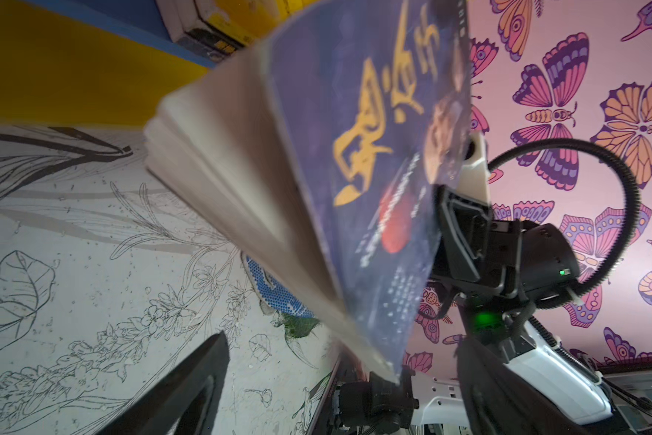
sideways and up-down gripper shift to the cover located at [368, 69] = 1.0 cm right / 8.9 cm up
remaining gripper advance to the cover = 2.7 cm
